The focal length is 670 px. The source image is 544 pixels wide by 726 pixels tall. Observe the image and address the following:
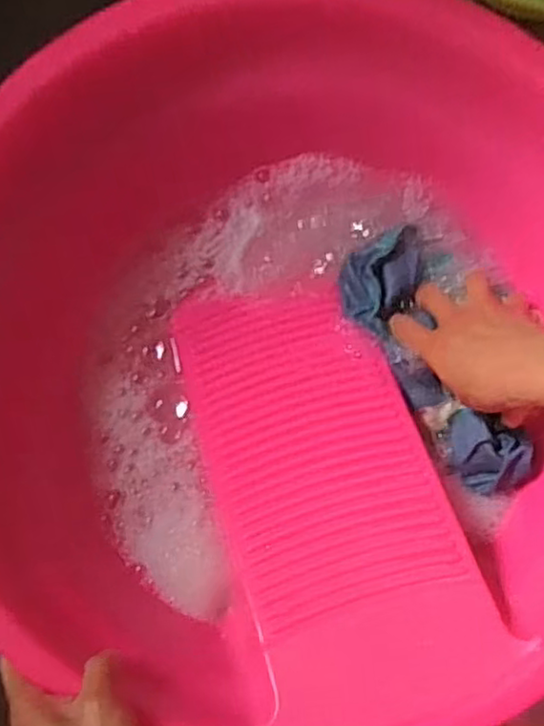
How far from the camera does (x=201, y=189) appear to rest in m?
0.582

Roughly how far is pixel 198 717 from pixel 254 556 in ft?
0.371

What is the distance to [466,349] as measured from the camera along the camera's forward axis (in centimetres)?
46.4

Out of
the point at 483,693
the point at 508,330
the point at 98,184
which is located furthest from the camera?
the point at 98,184

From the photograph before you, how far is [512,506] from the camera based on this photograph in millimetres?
499

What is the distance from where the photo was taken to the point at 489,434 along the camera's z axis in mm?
492

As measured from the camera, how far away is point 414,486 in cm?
46.0

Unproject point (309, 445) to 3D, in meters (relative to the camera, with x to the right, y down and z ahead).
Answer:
(0.029, 0.065, 0.495)

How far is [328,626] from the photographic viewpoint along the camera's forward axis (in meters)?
0.414

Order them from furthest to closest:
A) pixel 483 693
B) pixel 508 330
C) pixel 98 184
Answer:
pixel 98 184
pixel 508 330
pixel 483 693

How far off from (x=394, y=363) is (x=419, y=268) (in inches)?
3.02

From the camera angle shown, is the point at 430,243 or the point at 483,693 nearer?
the point at 483,693

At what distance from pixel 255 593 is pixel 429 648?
4.73 inches

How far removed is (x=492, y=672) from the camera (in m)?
0.377

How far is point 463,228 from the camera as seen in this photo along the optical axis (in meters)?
0.547

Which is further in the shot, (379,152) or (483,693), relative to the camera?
(379,152)

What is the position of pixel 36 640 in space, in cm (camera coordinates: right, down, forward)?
(-14.1, 16.6, 37.6)

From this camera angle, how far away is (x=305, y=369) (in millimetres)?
537

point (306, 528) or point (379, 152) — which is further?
point (379, 152)

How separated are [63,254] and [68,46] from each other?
4.98 inches

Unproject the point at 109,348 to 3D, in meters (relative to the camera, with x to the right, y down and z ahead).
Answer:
(-0.129, -0.005, 0.559)

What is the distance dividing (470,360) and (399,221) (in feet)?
0.480

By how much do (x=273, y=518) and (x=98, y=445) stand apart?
168 millimetres
